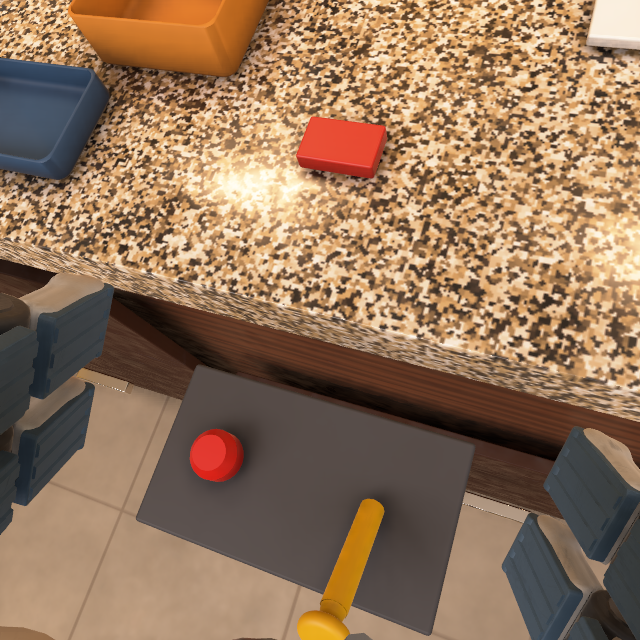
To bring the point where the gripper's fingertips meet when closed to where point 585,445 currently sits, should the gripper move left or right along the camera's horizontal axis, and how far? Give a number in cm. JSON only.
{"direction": "right", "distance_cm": 6.4}

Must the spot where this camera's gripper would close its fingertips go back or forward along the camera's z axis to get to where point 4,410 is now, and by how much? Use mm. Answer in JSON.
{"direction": "back", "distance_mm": 46}

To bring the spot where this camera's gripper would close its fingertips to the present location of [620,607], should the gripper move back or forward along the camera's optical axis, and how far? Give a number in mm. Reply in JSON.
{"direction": "back", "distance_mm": 38}

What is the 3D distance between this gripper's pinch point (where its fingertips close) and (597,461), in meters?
0.067

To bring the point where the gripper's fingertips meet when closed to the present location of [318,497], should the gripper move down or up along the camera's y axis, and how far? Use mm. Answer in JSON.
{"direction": "down", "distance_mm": 59}

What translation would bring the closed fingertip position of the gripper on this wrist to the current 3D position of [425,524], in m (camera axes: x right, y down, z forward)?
(0.050, 0.068, 0.119)

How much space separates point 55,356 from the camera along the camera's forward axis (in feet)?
0.372

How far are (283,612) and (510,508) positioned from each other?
633 mm

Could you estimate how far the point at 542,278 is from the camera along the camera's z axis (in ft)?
1.077

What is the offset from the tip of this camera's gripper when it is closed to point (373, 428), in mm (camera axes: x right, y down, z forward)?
(27, 26, 140)

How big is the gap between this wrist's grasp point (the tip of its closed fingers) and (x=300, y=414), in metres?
0.152

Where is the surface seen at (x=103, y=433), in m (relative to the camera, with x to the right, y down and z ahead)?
(-0.531, 0.278, 1.358)

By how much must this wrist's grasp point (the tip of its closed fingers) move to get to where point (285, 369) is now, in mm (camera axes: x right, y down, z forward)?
(-48, 39, 624)

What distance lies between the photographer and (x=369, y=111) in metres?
0.397

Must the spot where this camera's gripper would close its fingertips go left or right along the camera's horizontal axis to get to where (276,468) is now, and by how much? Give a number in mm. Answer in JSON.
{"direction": "left", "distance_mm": 23}

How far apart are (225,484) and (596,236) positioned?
0.845ft

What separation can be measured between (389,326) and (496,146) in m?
0.143

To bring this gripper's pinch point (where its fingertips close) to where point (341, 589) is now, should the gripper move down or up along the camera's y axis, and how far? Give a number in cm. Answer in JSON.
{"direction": "down", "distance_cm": 7.9}

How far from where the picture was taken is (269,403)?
0.992ft

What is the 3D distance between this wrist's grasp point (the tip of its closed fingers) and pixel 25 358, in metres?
0.075
